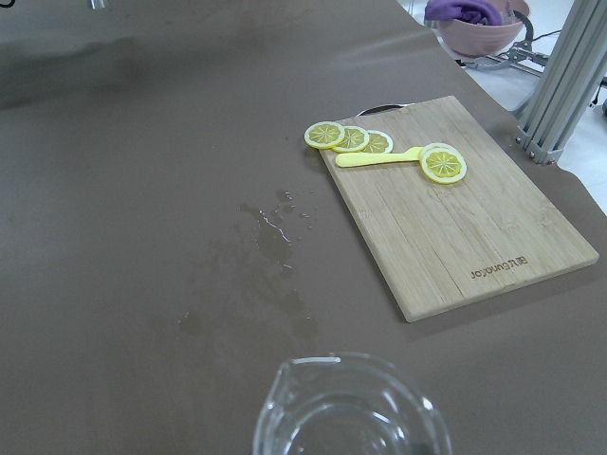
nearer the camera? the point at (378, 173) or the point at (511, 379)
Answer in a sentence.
Between the point at (378, 173) and the point at (511, 379), the one that comes first in depth is the point at (511, 379).

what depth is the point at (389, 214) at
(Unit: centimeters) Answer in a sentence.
Along the camera's viewing axis, the point at (389, 214) is 54.1 centimetres out.

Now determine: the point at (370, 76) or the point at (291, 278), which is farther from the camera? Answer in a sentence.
Between the point at (370, 76) and the point at (291, 278), the one lying at greater depth is the point at (370, 76).

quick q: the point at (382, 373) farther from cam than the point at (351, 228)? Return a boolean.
False

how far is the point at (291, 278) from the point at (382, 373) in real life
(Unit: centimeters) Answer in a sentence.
A straight line from the point at (382, 373) to the point at (291, 278) would be 14.5 centimetres long.

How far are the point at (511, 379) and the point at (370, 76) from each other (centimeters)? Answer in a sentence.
distance from the point at (511, 379) to the point at (370, 76) is roughly 53.9 centimetres

